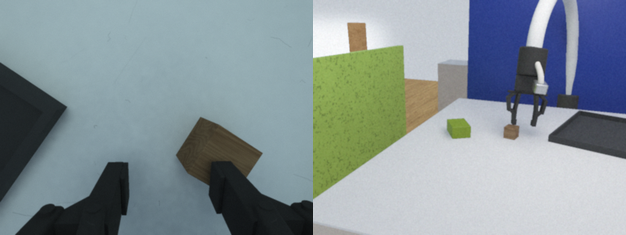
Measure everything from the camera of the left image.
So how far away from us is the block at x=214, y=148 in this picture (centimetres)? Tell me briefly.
Measured from the camera, the block at x=214, y=148 is 11.0 cm away.

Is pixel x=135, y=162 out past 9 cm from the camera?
Yes.

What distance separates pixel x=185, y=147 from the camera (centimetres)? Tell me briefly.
Seen from the camera, pixel x=185, y=147 lies at a depth of 13.3 cm.

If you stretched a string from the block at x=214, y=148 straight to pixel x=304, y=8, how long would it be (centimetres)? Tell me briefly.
A straight line from the block at x=214, y=148 to pixel x=304, y=8 would be 11.7 cm long.

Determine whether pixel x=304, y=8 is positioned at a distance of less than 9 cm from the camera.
No.

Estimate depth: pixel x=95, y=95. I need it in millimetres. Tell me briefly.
Pixel x=95, y=95 has a depth from the camera of 128 mm.

